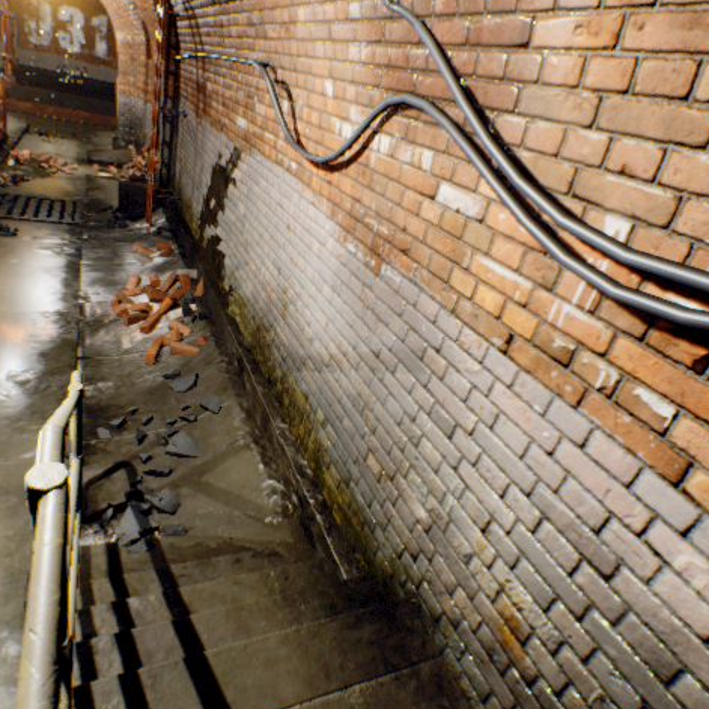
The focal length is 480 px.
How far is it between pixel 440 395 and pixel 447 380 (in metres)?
0.08

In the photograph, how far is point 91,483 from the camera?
3.36 m

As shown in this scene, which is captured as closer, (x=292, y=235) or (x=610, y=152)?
(x=610, y=152)

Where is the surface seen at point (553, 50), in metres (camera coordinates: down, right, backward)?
(-0.89, 0.57, -1.42)

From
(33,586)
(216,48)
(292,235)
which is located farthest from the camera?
(216,48)

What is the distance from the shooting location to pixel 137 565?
8.72ft

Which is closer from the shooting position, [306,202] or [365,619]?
[365,619]

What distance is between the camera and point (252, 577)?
2.55 metres

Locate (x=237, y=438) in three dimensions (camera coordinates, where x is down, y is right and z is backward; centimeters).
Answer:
(66, -93, -376)

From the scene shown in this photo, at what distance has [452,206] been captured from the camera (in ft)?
6.32

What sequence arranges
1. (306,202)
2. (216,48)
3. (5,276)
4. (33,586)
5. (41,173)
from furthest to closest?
(41,173) > (5,276) > (216,48) > (306,202) > (33,586)

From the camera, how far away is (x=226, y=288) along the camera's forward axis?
501cm

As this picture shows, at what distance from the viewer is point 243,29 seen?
405 cm

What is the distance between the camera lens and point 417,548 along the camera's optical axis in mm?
2248

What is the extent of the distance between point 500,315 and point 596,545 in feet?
2.50

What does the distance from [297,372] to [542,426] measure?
2078mm

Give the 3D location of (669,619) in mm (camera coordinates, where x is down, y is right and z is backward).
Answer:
(664, 786, -1327)

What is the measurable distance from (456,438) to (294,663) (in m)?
1.08

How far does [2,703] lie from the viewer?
2304 millimetres

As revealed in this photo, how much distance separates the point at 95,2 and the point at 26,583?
2855cm

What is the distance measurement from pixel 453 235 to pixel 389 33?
1018mm

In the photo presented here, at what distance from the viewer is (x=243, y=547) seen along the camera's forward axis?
2.94m

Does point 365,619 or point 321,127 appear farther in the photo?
point 321,127
